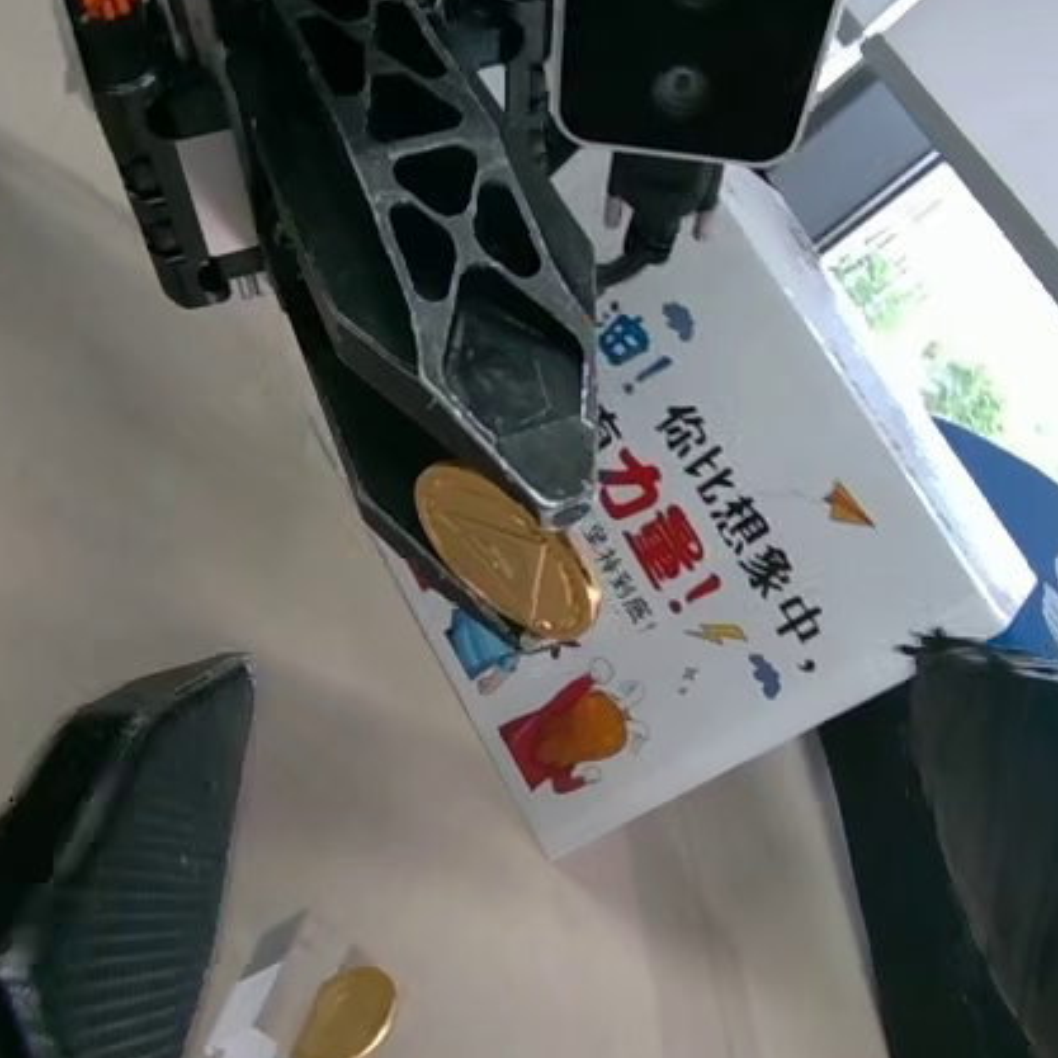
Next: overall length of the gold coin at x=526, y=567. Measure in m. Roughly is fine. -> Roughly 0.02 m.
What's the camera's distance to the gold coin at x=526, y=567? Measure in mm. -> Roughly 105 mm.
